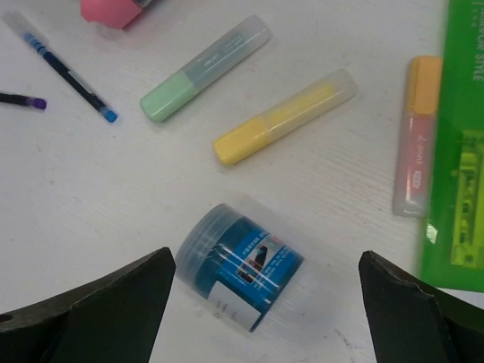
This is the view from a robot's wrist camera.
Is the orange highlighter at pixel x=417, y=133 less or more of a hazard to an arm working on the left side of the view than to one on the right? less
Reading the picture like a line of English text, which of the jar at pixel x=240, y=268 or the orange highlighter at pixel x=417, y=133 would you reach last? the orange highlighter
